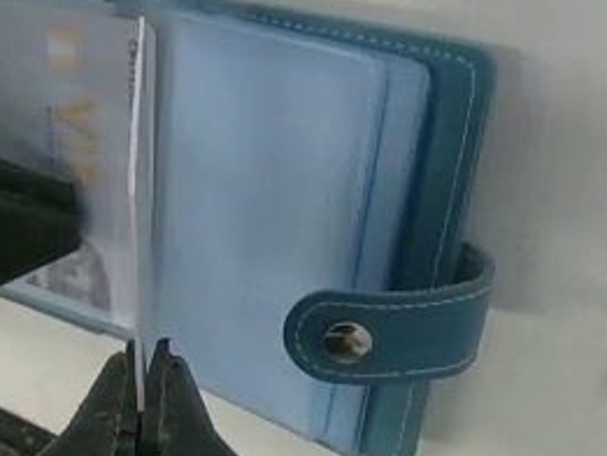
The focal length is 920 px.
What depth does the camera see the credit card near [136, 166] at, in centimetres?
23.8 cm
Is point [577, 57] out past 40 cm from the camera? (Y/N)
N
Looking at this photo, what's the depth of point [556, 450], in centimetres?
22.0 cm
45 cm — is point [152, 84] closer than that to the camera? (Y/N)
Y
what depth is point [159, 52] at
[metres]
0.226 m
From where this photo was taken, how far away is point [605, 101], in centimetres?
19.1 cm
